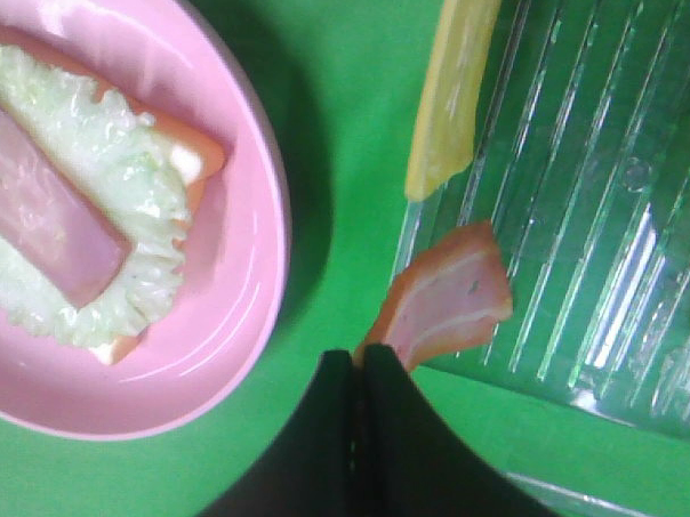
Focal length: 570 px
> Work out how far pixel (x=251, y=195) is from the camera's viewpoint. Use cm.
22.1
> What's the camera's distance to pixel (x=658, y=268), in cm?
20.2
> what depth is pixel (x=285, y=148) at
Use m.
0.220
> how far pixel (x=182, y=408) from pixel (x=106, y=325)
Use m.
0.047
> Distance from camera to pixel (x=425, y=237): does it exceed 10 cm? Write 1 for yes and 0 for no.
1
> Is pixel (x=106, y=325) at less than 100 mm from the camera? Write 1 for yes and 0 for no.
0
